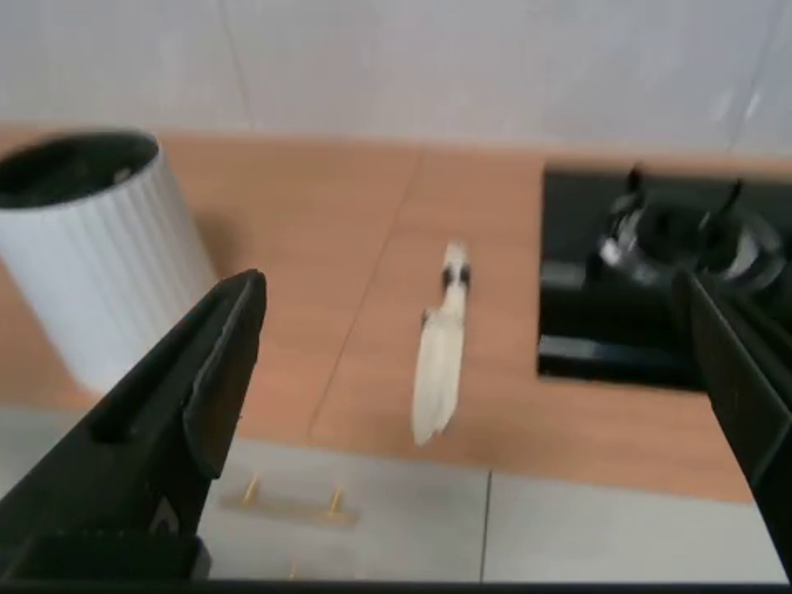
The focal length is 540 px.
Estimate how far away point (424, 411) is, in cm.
47.8
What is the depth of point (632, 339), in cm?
53.8
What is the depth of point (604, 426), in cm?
47.3
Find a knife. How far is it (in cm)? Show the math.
Location: (438, 345)
Edges: (419, 341), (462, 345)
Apparent span = √((462 - 419)² + (345 - 341)²) = 43 px
True span ≈ 4.2 cm
Depth = focal length · true span / apparent span = 540 · 4.2 / 43 = 52.7 cm
